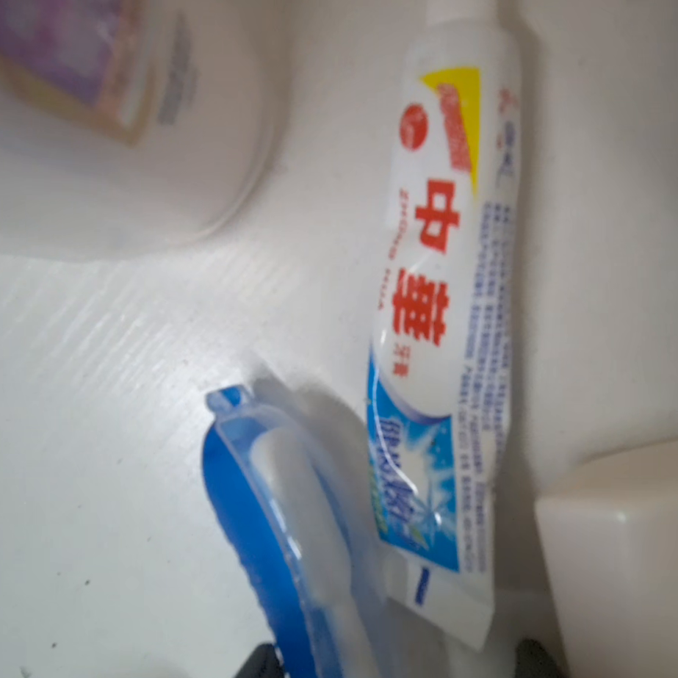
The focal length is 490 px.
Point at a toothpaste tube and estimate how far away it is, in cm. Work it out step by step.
Location: (445, 280)
Edges: (378, 297), (511, 304)
Size in the image = sqrt((511 - 378)^2 + (304 - 297)^2) = 133 px
True size ≈ 2.3 cm
Distance from the camera = focal length * true size / size in the image = 490 * 2.3 / 133 = 8.5 cm
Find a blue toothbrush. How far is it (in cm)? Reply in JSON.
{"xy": [283, 509], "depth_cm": 8.0}
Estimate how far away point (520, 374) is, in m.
0.093
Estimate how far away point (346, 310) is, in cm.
9.6
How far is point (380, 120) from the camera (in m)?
0.091
